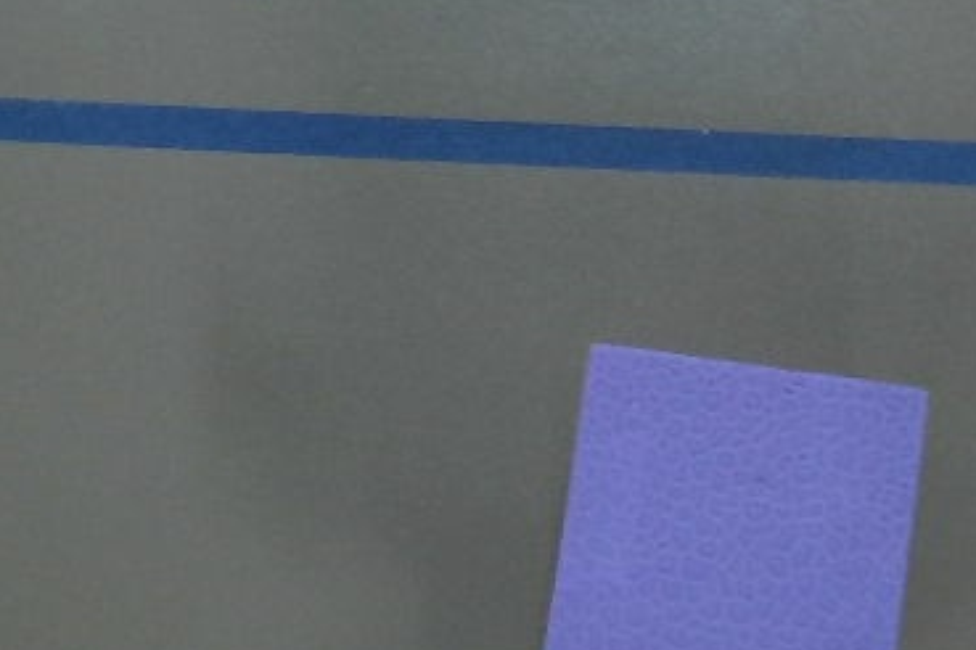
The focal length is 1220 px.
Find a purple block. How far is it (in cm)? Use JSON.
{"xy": [741, 495], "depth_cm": 21.4}
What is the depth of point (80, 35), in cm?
28.5
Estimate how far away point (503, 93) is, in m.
0.282
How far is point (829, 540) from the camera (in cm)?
21.3
